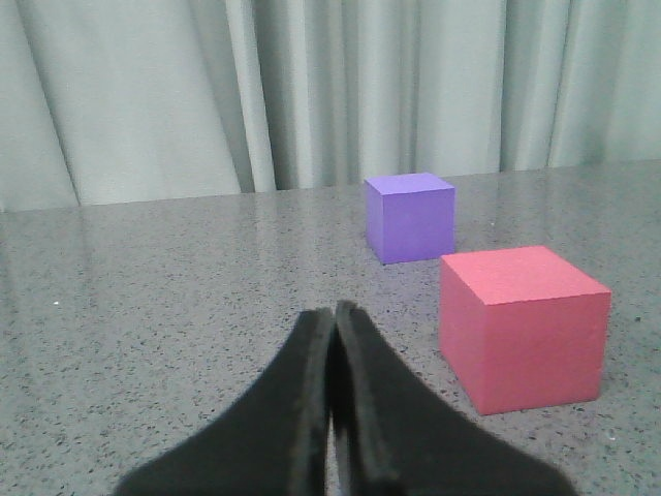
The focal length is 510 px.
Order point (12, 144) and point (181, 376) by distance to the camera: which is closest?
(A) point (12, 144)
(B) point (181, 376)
(B)
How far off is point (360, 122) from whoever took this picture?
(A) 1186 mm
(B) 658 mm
(B)
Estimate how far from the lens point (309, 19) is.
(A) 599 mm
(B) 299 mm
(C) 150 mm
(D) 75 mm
(A)
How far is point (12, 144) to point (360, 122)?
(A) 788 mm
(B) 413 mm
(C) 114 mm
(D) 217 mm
(B)
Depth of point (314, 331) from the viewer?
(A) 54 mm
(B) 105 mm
(B)
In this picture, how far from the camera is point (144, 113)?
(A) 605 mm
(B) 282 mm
(A)
